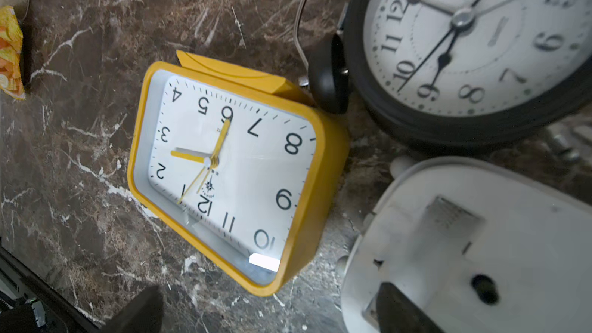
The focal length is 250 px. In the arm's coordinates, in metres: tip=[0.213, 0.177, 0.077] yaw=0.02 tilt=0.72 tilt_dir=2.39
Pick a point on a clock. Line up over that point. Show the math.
Clock: at (238, 155)
Where the gripper would land: (330, 245)
Error right in the picture ~ -0.047 m
Error up in the picture ~ 0.051 m
Picture right, in the arm's axes = (cos(yaw), sin(yaw)) = (cos(0.02), sin(0.02)) = (1.000, 0.020)
Picture up, in the arm's axes = (-sin(yaw), cos(yaw)) = (-0.020, 1.000)
Move = error right * picture right + error up * picture up = -0.047 * (1.000, 0.020) + 0.051 * (-0.020, 1.000) = (-0.048, 0.050) m
Goal = tip + move = (0.213, 0.177) + (-0.048, 0.050) = (0.165, 0.227) m
Length of the move = sqrt((-0.048)**2 + 0.050**2) = 0.069 m
Already lined up (within 0.02 m)? 0.069 >= 0.02, so no
